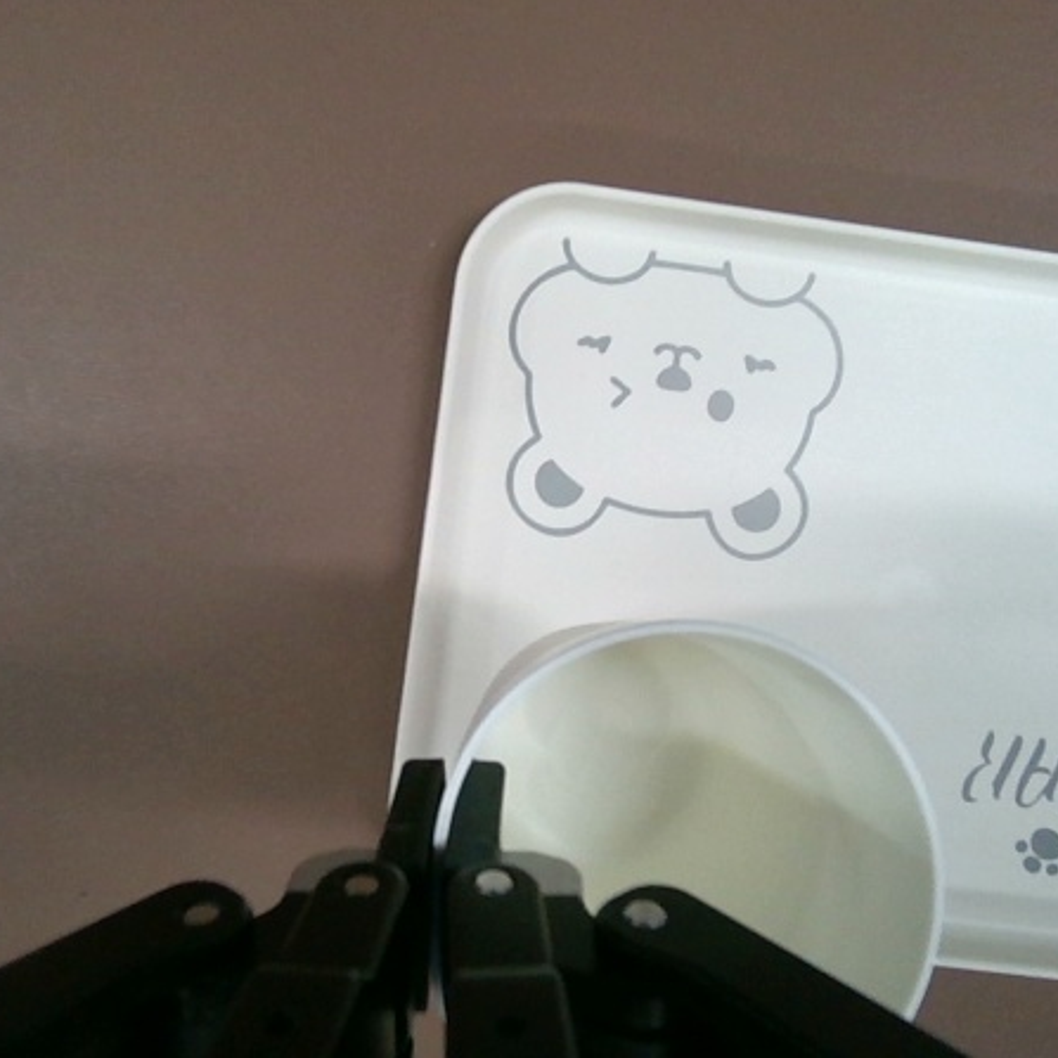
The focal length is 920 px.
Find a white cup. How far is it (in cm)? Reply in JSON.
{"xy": [692, 756], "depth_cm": 20.9}
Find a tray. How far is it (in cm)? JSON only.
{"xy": [955, 465], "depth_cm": 28.7}
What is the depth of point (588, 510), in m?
0.28
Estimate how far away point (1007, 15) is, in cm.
28.5
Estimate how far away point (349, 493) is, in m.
0.28
